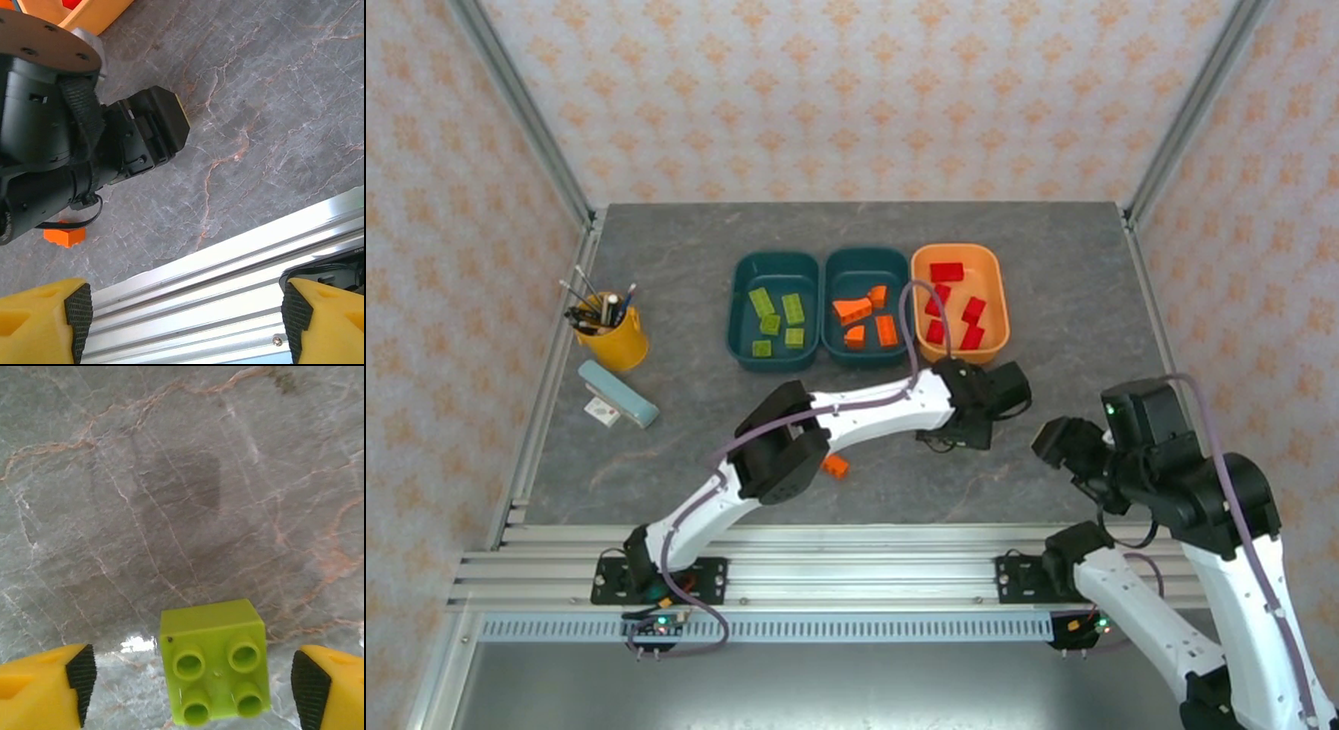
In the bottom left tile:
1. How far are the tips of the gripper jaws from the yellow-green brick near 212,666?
0.7 cm
